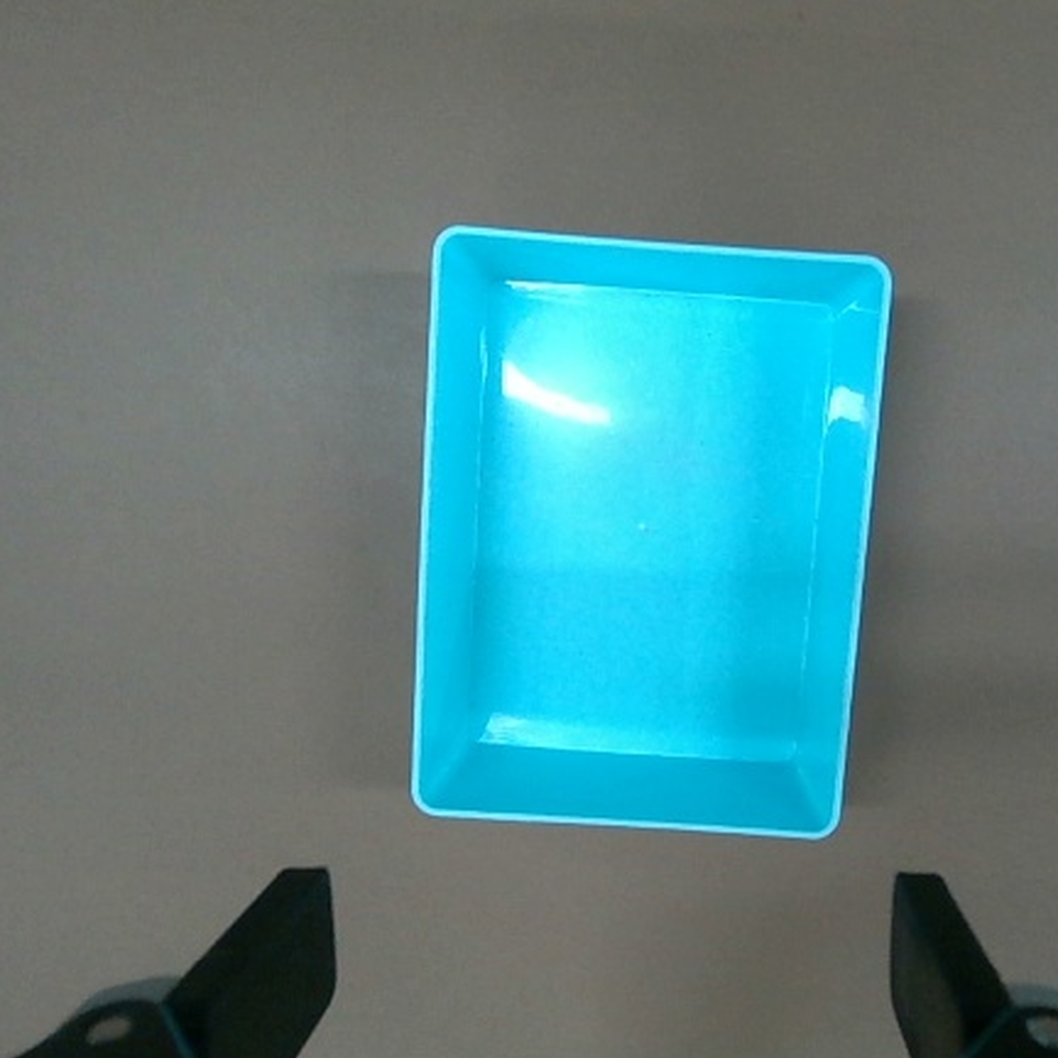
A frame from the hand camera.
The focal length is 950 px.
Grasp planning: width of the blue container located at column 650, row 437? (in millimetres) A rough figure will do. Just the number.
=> 246
